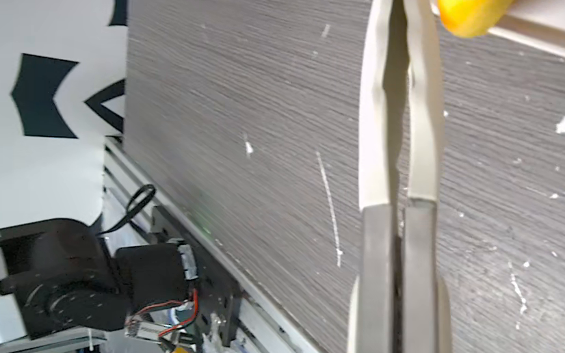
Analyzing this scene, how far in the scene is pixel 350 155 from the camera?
0.31m

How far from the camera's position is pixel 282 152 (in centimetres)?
37.3

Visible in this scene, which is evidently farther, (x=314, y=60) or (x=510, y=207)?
(x=314, y=60)

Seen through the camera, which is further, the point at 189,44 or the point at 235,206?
the point at 189,44

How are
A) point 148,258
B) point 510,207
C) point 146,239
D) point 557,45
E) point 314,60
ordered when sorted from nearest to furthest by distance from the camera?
point 557,45 < point 510,207 < point 314,60 < point 148,258 < point 146,239

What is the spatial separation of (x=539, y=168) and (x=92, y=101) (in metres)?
0.66

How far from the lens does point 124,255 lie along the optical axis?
474 mm

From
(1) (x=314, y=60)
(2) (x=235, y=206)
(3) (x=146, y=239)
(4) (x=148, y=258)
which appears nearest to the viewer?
(1) (x=314, y=60)

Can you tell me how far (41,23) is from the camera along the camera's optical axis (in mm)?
684

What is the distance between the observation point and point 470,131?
0.739ft

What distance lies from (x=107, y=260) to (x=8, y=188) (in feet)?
1.08

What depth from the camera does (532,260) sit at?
0.19m

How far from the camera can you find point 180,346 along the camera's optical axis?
1.527 feet

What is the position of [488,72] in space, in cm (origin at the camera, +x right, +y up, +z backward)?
(10.1, 4.8, -21.6)

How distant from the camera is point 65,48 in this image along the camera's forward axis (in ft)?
2.31

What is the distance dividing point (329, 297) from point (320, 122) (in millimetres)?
116

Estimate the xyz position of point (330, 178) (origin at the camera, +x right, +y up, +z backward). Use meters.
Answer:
(0.035, -0.003, -0.324)

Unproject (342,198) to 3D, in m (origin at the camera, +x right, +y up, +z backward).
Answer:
(0.042, -0.015, -0.313)

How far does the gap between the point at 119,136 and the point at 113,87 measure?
66mm

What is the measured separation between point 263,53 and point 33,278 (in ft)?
0.78

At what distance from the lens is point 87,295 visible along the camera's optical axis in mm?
417

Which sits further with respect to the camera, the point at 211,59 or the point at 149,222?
the point at 149,222

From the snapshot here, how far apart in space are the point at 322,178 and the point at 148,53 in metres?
0.35
